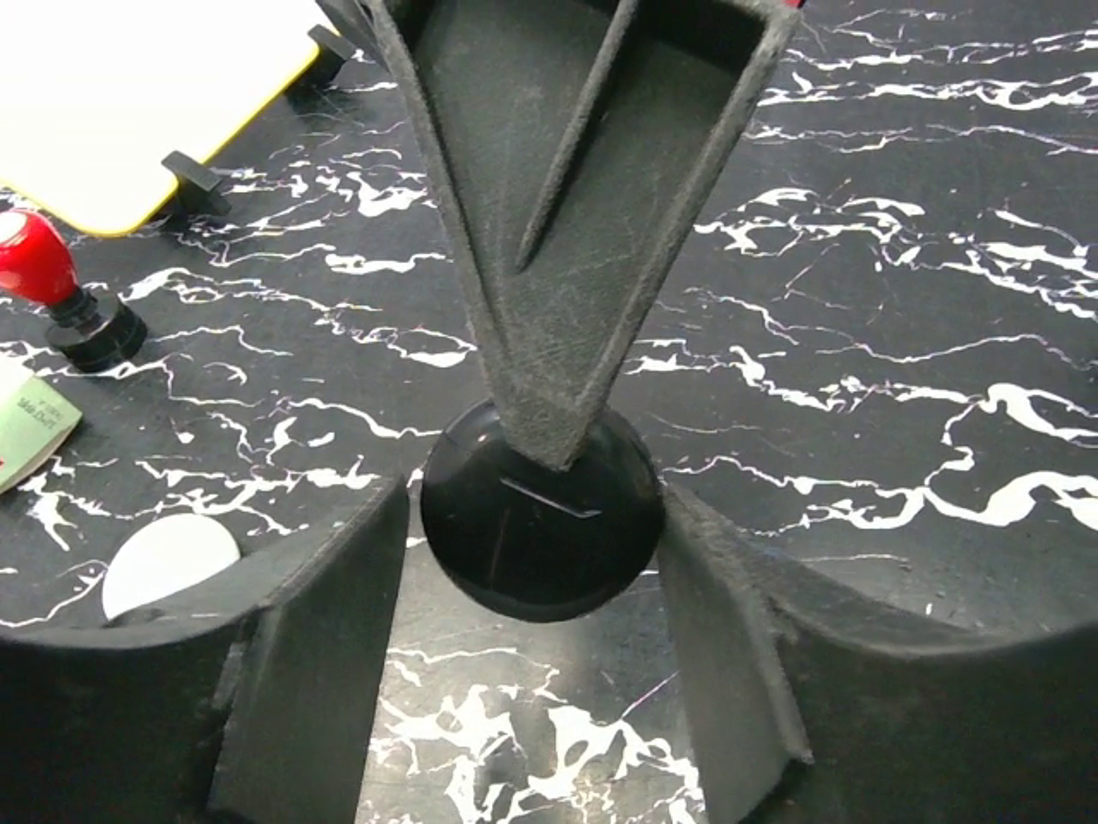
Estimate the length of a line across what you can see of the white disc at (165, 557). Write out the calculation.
Actual span: about 4.8 cm
Edge pixels: (104, 583), (227, 532)
Apparent span = sqrt((227 - 104)^2 + (583 - 532)^2) = 133 px
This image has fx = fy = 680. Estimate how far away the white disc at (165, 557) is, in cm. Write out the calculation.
Distance = focal length * actual span / apparent span = 680 * 4.8 / 133 = 24.5 cm
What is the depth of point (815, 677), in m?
0.06
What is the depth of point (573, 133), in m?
0.11
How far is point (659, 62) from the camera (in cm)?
10.8
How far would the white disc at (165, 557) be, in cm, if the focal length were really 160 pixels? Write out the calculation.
Distance = focal length * actual span / apparent span = 160 * 4.8 / 133 = 5.8 cm
